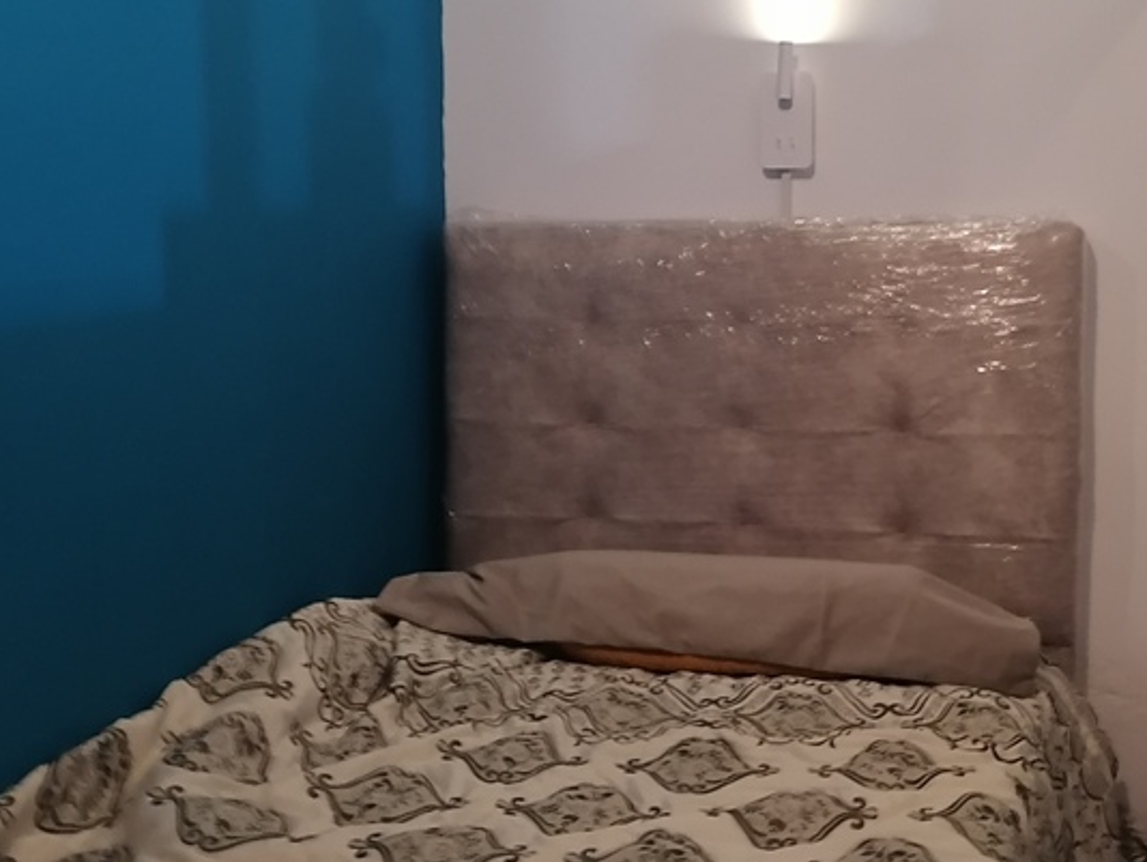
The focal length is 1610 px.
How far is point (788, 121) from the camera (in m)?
3.03
